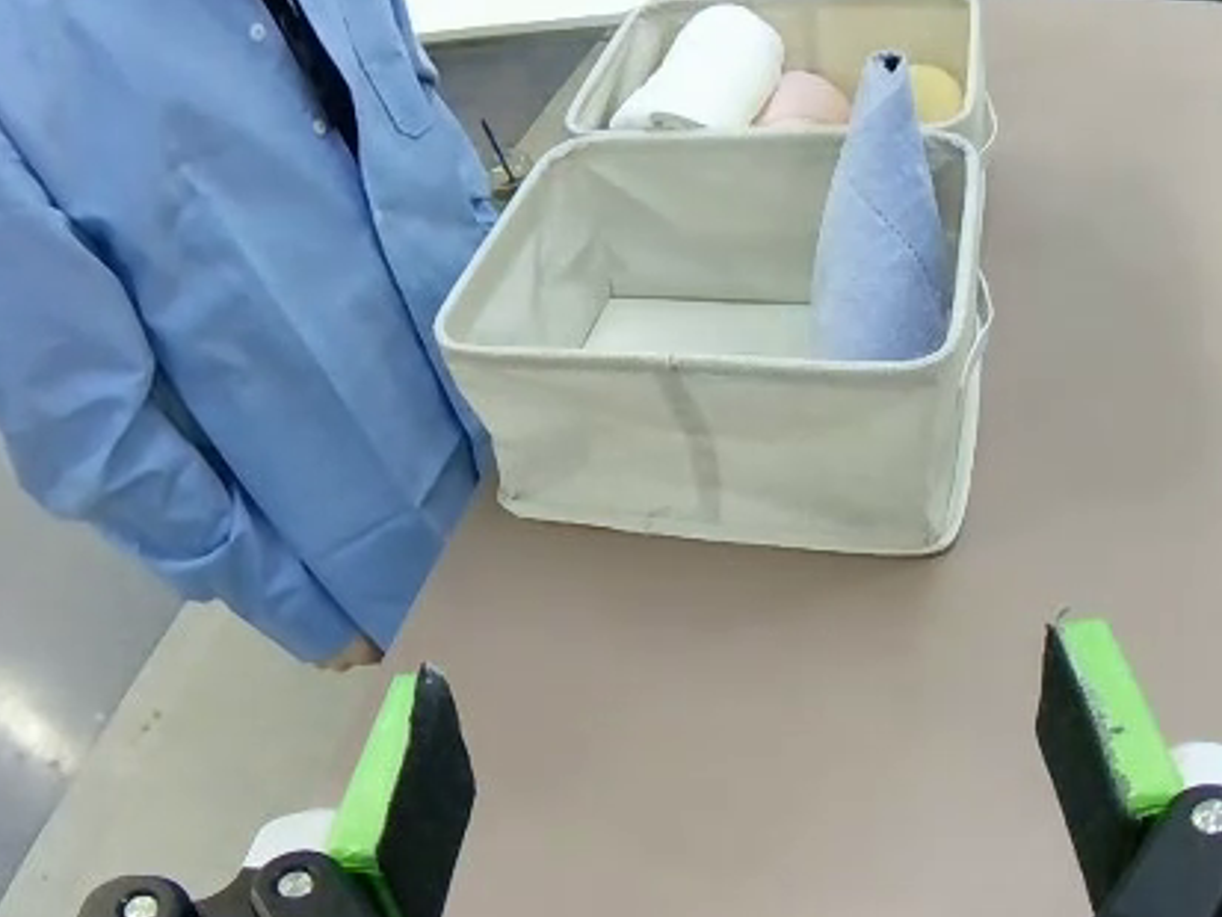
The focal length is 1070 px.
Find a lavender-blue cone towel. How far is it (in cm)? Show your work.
Location: (883, 220)
Opposite edges: (826, 207), (939, 207)
Size in the image = 939 - 826 = 113 px
Physical size ~ 6.4 cm
Distance = focal length * physical size / size in the image = 1070 * 6.4 / 113 = 60.6 cm
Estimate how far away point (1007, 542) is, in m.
0.563
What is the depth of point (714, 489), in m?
0.577
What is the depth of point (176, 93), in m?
0.488
